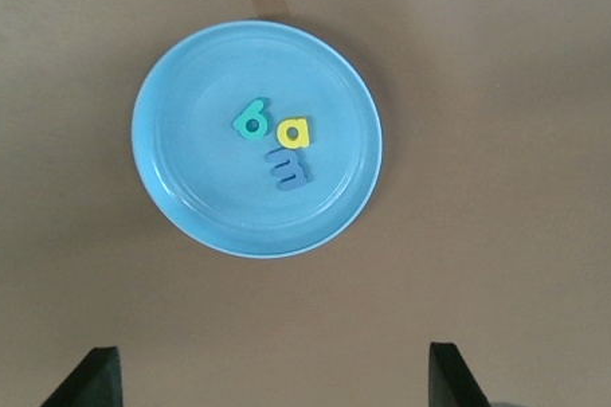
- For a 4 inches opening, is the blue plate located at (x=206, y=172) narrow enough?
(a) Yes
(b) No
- b
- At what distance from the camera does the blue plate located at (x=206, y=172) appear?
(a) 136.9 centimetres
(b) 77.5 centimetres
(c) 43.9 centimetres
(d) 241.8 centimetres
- c
